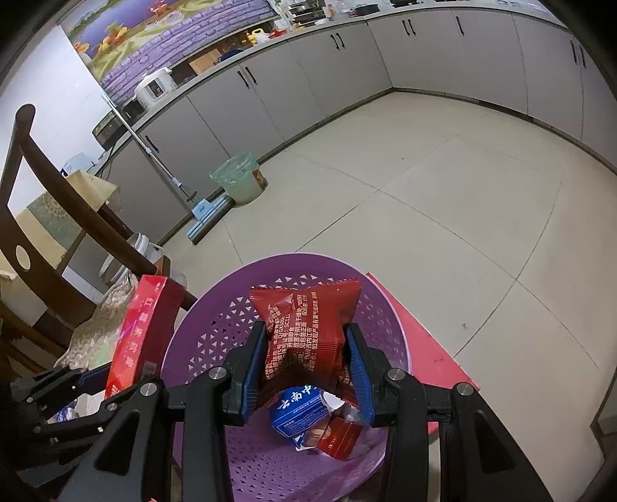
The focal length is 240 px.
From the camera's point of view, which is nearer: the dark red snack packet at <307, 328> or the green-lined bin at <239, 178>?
Should be the dark red snack packet.
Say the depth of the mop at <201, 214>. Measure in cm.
The camera is 119.3 cm from the mop at <201, 214>.
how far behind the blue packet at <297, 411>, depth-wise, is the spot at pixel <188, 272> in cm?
by 84.7 cm
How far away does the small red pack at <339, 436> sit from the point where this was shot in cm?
25.0 cm, roughly.
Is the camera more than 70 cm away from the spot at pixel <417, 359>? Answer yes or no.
No
